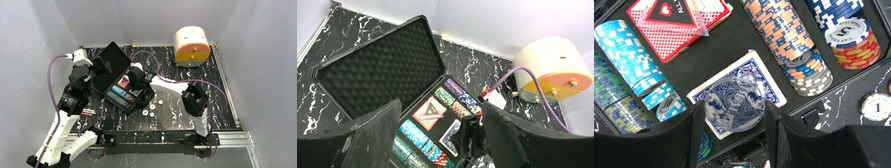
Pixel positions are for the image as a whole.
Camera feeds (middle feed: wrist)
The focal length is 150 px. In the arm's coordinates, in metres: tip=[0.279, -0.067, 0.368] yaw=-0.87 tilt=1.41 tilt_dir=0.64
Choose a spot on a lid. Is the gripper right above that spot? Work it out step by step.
Lid: pixel (381, 70)
Spot straight below the gripper: (401, 144)
Offset right in the picture ≈ -0.082 m
Offset up in the picture ≈ 0.173 m
Picture right, in the arm's axes = (cos(yaw), sin(yaw)) = (cos(-0.87), sin(-0.87)) = (0.645, -0.764)
Picture up, in the arm's axes = (-sin(yaw), cos(yaw)) = (0.764, 0.645)
Move = offset right × picture right + offset up × picture up = -0.082 × (0.645, -0.764) + 0.173 × (0.764, 0.645) = (0.079, 0.174) m
Goal = tip + move = (0.279, -0.067) + (0.079, 0.174) = (0.358, 0.107) m
Length of the move = √(0.079² + 0.174²) = 0.191 m
Lined up (within 0.02 m)? 0.191 ≥ 0.02, so no
